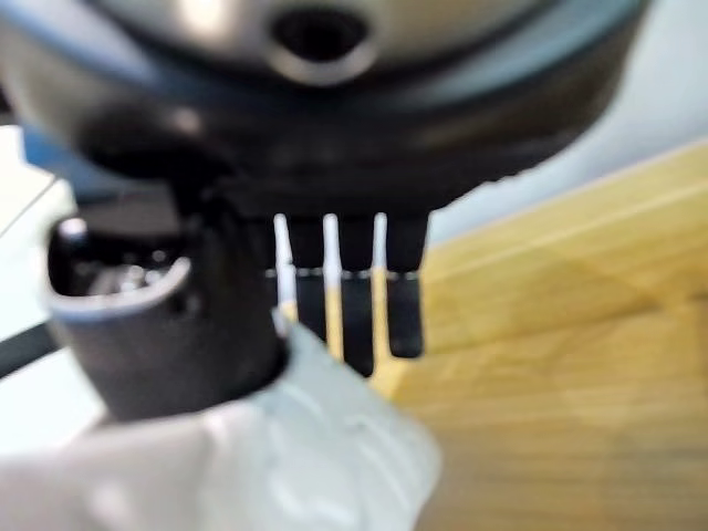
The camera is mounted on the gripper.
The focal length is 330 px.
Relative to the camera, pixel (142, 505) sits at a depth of 0.06 m.
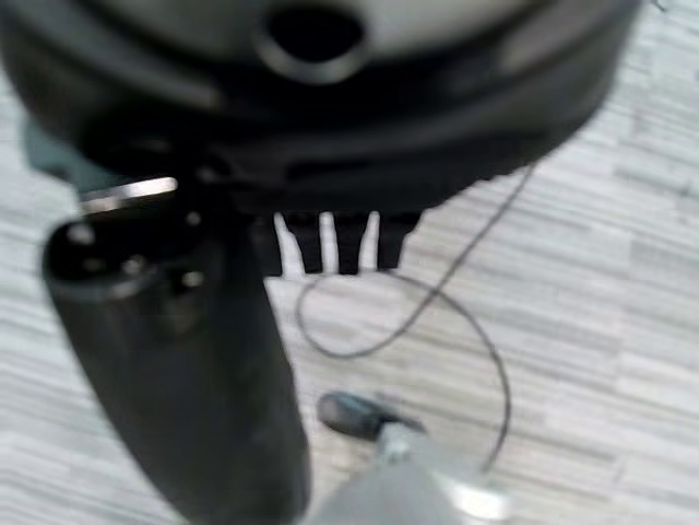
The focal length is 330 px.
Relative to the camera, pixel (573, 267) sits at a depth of 0.61 m.
